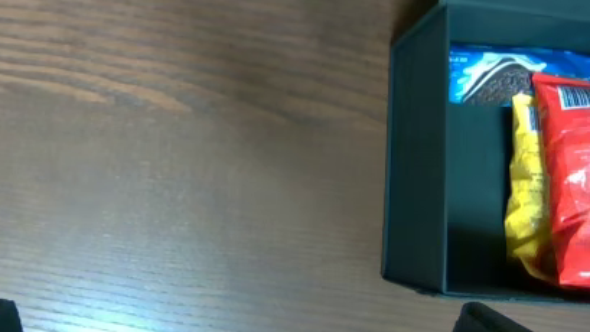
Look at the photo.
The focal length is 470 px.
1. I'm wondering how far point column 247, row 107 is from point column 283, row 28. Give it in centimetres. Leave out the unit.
7.1
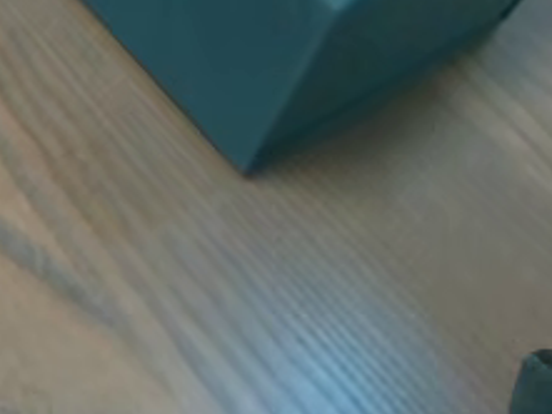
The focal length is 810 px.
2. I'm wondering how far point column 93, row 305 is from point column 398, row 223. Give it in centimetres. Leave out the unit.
11.7
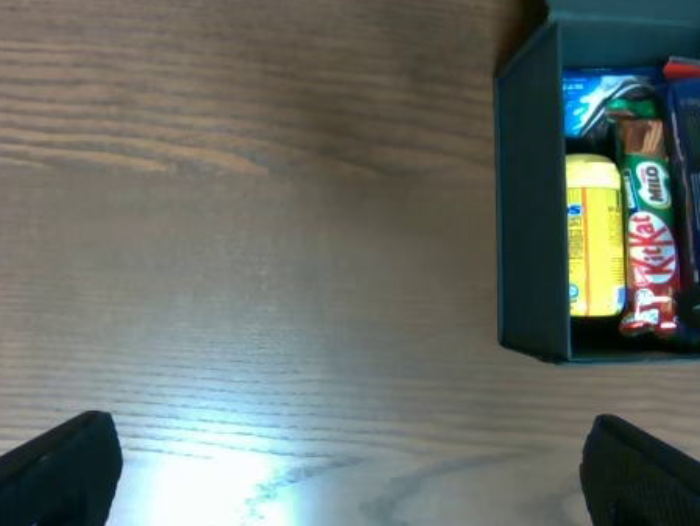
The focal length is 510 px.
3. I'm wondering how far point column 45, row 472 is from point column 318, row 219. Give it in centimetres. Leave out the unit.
26.3
